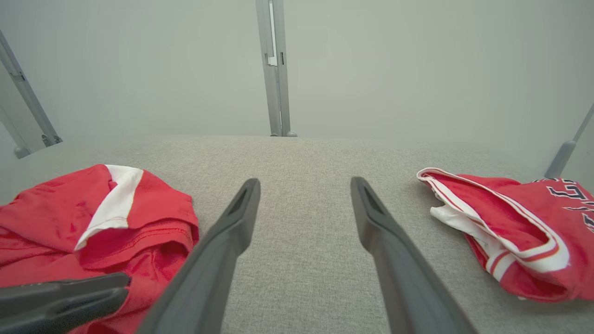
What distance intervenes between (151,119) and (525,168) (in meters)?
1.079

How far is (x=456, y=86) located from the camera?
68.3 centimetres

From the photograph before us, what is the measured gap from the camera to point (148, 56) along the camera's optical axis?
74.5cm

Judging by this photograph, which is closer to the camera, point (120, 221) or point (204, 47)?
point (120, 221)

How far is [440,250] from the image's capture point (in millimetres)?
221

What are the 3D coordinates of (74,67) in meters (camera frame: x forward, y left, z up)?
(0.792, 0.806, 0.361)

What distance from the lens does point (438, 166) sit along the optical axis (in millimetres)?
355

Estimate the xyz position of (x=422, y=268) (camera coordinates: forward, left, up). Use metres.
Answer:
(0.063, -0.035, -0.029)

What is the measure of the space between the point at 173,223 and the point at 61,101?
1.110 m

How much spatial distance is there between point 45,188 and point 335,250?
1.182 feet

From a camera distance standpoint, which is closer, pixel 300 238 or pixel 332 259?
pixel 332 259

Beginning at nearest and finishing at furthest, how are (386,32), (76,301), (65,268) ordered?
(76,301) < (65,268) < (386,32)

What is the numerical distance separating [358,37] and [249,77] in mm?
353

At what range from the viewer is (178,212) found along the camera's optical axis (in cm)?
22.5

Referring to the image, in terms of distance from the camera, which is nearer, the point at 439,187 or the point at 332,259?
the point at 332,259

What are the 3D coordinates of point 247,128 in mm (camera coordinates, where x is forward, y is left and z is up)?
(837, 178, 138)

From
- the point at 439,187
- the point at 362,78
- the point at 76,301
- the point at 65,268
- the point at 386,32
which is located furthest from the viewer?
the point at 362,78

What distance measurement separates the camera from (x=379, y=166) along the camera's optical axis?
0.355 meters

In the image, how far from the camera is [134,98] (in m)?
0.830

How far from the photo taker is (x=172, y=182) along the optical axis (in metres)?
0.335

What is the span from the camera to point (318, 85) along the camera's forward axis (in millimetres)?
740

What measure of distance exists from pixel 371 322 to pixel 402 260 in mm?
146

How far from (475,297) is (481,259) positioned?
0.133 feet
